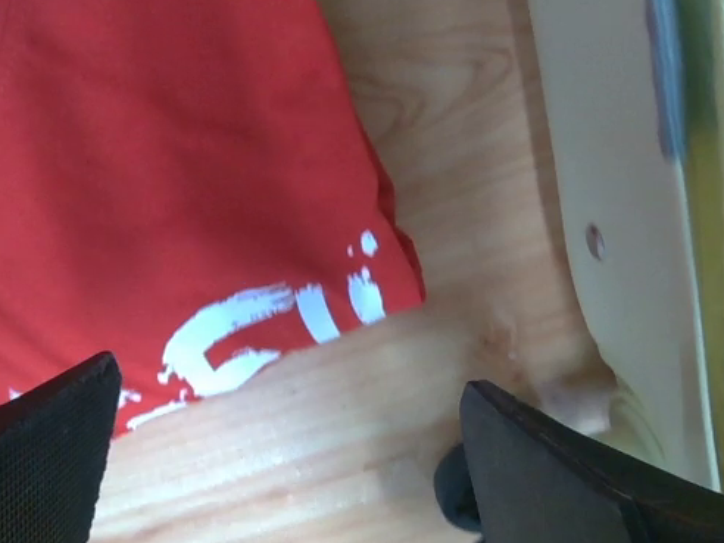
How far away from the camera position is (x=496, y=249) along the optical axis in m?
0.224

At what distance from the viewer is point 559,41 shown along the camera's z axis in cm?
15.7

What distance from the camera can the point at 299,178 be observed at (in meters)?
0.183

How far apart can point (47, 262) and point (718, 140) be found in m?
0.172

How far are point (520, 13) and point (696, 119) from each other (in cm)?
11.4

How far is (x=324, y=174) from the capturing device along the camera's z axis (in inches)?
7.22

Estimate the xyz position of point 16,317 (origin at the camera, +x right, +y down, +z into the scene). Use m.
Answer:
(-0.109, 0.014, 0.190)

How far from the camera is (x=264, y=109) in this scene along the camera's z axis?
0.179 metres

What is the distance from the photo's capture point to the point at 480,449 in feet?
0.450

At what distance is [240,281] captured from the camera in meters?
0.189

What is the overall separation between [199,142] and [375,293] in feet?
0.222

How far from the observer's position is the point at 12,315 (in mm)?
190

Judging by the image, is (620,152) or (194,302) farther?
(194,302)

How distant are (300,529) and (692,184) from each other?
205 millimetres

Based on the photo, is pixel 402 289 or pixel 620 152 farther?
pixel 402 289

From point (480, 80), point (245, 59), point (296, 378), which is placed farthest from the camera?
point (296, 378)

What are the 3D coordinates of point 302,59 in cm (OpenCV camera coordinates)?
(-1.7, -5.8, 17.7)

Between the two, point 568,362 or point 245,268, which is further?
point 568,362

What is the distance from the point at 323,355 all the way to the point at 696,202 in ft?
0.479

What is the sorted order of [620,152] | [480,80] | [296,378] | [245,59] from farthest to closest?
[296,378] > [480,80] > [245,59] > [620,152]

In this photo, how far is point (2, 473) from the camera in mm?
94

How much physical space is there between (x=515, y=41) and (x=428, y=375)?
116 mm

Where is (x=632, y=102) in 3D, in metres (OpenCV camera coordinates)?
(0.046, -0.029, 0.116)
